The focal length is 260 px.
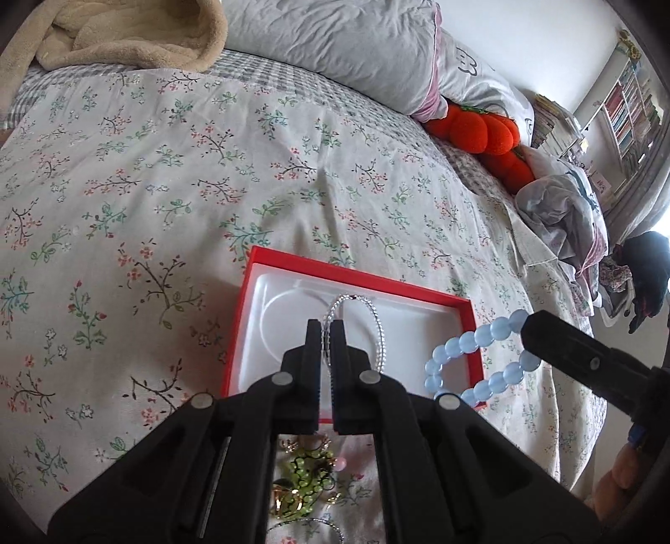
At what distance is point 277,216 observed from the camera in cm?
23.5

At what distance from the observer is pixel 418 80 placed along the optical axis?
473 millimetres

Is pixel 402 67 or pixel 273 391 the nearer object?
pixel 273 391

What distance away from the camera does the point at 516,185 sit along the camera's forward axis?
63.4 centimetres

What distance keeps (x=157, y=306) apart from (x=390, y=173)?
13.47 inches

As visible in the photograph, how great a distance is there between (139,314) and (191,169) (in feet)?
0.558

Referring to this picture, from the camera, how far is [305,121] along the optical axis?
1.034 feet

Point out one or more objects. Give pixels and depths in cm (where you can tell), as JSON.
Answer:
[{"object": "red jewelry box", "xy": [459, 302], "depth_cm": 19.1}, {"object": "silver beaded bracelet", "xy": [379, 331]}]

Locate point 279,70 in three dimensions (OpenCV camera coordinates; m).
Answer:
(-0.090, -0.395, 0.414)

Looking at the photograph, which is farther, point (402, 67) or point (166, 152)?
point (402, 67)

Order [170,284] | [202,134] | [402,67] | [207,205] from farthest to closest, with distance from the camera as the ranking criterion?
[402,67] → [202,134] → [207,205] → [170,284]

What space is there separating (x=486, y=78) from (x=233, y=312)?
38.92 inches

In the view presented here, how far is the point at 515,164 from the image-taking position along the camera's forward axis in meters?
0.633

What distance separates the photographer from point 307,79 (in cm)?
44.4

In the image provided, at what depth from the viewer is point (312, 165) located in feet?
1.034

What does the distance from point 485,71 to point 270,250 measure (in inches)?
38.33

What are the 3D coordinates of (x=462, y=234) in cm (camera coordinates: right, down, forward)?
(24.0, -5.1, 39.7)

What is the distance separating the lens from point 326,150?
0.324 metres
